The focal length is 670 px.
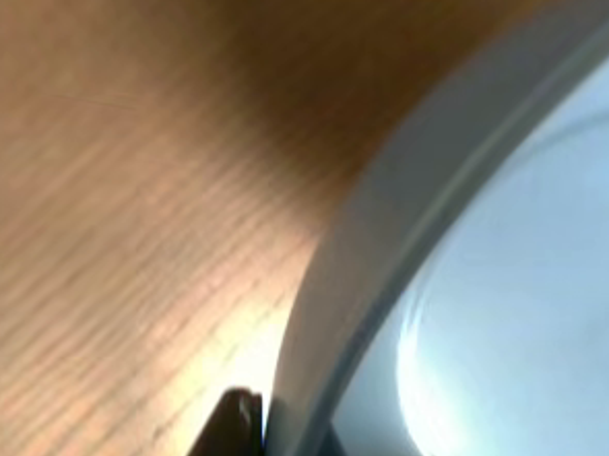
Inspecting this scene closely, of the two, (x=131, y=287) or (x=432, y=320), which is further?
(x=131, y=287)

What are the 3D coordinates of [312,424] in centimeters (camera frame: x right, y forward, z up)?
(0.1, 7.3, -2.1)

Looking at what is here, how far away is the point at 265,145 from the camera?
0.179 metres

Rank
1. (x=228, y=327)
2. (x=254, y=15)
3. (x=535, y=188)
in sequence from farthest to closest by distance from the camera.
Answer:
(x=228, y=327) > (x=254, y=15) > (x=535, y=188)

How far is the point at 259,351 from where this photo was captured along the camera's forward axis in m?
0.197

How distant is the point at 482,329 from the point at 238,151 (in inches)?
3.21

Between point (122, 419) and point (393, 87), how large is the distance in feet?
0.404

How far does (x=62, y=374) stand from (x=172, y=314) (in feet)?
0.119

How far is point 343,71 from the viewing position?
176 millimetres

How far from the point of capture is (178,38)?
0.167m

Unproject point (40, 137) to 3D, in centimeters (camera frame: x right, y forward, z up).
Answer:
(-6.9, 16.9, 2.4)

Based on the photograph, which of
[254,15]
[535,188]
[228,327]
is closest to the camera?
[535,188]

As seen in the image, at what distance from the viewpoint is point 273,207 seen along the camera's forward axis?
0.184 meters

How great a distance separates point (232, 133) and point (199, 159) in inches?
0.45

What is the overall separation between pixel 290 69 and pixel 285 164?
0.025 metres

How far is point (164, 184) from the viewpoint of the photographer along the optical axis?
0.178m

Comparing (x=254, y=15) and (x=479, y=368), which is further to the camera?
(x=254, y=15)

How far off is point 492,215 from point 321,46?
0.242 ft

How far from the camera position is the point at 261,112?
17.6 centimetres

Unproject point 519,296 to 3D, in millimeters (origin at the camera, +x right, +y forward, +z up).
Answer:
(39, 127, -12)

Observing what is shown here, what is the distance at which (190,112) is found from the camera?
6.81 inches

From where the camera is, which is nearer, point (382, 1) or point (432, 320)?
point (432, 320)

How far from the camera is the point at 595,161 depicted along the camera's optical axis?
12.2 cm
